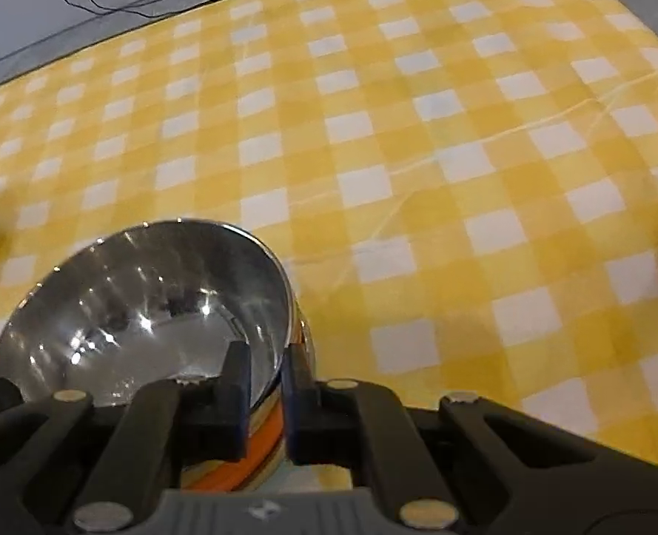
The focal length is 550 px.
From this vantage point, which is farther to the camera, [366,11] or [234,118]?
[366,11]

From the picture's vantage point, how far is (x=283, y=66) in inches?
16.21

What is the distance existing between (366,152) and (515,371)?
165 millimetres

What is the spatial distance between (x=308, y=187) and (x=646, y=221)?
0.198 metres

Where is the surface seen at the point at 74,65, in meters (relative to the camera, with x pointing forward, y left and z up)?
(0.506, 0.263, 0.209)

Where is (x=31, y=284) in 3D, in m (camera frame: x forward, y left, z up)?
(0.332, 0.197, -0.014)

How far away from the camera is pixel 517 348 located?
9.62 inches

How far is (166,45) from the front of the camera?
47.7 cm

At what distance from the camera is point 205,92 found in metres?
0.415

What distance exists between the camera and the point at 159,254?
19.4 centimetres

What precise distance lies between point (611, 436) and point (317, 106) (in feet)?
0.918

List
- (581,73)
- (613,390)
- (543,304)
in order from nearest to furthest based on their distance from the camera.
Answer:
(613,390), (543,304), (581,73)

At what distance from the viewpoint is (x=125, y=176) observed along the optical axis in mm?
375

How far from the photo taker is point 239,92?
40.5 centimetres

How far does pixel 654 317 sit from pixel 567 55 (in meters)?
0.214

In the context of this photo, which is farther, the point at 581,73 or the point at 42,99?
the point at 42,99

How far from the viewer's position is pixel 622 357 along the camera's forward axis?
0.228m

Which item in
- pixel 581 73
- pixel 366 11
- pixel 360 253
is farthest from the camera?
pixel 366 11

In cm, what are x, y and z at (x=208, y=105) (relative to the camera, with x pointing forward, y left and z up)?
(40.3, 9.1, 12.3)

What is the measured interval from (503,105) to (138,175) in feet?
0.834

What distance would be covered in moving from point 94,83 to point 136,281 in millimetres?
360

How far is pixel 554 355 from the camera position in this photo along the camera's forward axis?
0.778 feet

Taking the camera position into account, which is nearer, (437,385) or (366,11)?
(437,385)
